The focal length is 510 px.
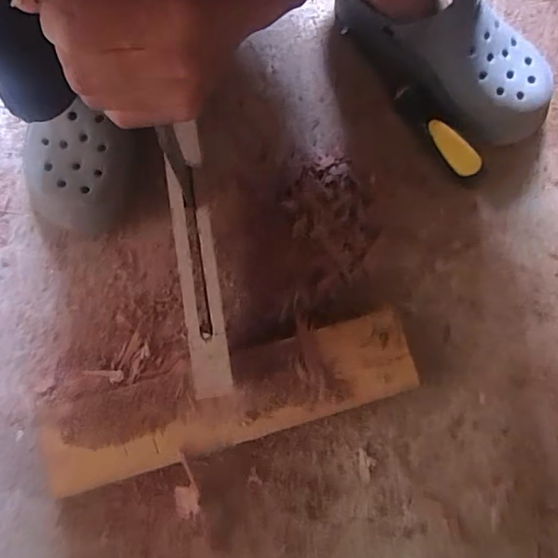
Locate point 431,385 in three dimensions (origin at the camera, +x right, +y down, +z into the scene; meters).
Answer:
(0.155, 0.110, 0.542)

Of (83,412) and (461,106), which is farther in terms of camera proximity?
(461,106)

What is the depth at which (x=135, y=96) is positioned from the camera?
0.792 ft

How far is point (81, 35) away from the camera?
20.1cm

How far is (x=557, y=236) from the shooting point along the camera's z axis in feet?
1.941

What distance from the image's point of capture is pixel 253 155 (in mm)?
558

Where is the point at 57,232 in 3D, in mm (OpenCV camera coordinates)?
(-236, -49, 517)

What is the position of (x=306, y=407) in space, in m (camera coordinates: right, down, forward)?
(0.024, 0.122, 0.487)

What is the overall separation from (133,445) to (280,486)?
149 mm

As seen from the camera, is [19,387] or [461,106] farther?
[461,106]

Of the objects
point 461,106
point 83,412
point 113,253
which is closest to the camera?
point 83,412

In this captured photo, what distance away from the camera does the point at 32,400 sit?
48.3 cm

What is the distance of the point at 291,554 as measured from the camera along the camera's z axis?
19.29 inches

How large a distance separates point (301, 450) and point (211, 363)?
17.7cm

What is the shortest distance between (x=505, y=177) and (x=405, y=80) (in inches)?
6.03

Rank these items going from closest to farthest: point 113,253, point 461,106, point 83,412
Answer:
point 83,412, point 113,253, point 461,106

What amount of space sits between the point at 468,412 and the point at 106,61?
0.479 meters

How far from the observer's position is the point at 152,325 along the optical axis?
1.668 ft

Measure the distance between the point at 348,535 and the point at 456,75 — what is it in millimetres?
484

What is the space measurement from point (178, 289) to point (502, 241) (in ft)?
1.164

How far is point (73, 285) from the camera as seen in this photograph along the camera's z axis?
1.664 feet

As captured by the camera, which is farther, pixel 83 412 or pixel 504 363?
pixel 504 363

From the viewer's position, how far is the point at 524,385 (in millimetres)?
552
